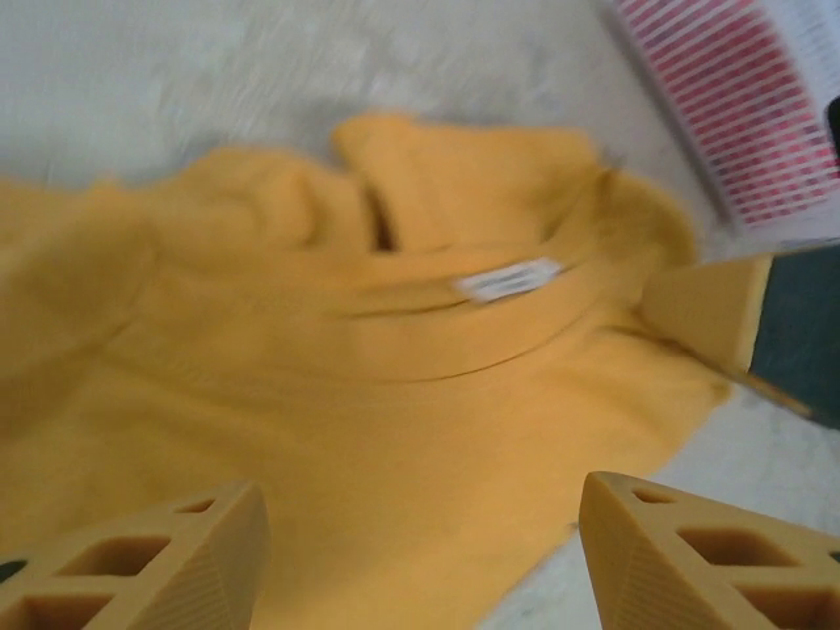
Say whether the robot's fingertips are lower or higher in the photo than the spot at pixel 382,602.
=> higher
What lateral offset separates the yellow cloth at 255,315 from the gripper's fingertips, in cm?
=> left 4.8
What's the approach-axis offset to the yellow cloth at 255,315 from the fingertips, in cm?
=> 6.5
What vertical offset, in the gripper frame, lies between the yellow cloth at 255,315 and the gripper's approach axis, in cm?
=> up 0.5
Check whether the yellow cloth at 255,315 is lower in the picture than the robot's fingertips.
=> no
